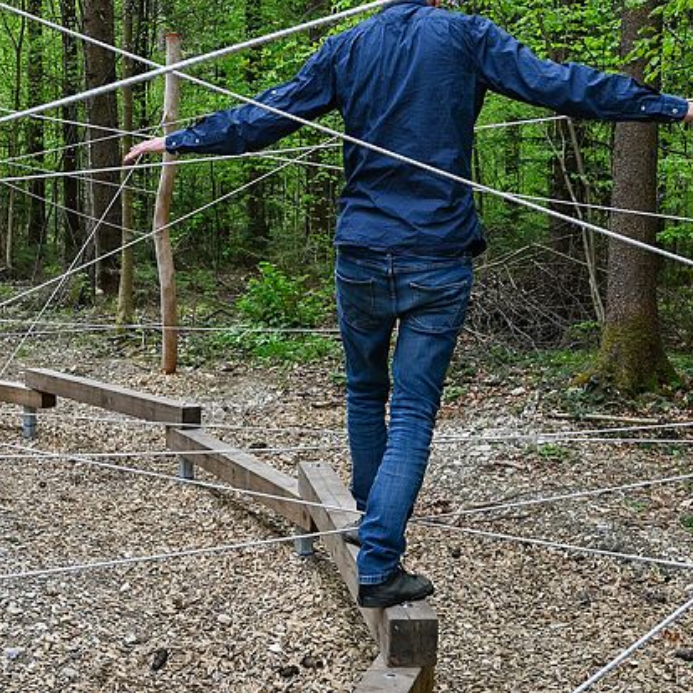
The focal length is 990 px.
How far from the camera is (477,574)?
3900 mm

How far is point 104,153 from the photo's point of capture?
949cm

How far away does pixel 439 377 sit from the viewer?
8.21 ft

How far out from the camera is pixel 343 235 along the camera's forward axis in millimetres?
2503

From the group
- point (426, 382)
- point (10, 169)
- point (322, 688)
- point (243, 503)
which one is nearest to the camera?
point (426, 382)

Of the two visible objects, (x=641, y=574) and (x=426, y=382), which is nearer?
(x=426, y=382)

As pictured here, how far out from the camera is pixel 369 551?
8.26ft

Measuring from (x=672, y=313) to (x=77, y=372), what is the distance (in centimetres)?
462

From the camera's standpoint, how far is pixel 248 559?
3975 millimetres

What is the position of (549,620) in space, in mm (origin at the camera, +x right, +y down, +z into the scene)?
(735, 990, 3582)

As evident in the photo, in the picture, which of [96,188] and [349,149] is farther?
[96,188]

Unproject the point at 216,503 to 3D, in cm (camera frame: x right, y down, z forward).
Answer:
(-62, 75, 470)

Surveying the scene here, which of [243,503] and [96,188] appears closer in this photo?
[243,503]

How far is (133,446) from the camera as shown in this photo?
5.73 meters

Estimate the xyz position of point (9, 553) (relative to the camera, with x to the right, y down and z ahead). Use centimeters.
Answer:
(-130, 80, 376)

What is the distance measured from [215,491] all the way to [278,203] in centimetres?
1011

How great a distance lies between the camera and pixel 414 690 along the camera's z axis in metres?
2.39

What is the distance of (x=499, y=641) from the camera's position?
3.39m

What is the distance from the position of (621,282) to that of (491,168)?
326 inches

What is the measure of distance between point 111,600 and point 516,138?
7.83 meters

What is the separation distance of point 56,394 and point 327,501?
8.91 ft

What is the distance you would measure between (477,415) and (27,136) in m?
12.2

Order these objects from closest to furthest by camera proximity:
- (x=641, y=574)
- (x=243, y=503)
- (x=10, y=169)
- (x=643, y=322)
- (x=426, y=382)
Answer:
(x=426, y=382) < (x=641, y=574) < (x=243, y=503) < (x=643, y=322) < (x=10, y=169)
